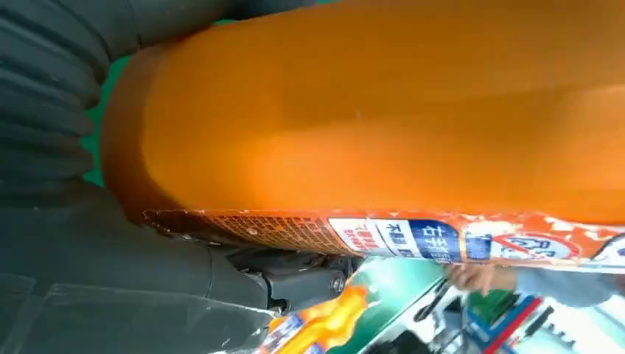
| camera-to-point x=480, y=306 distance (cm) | 255 |
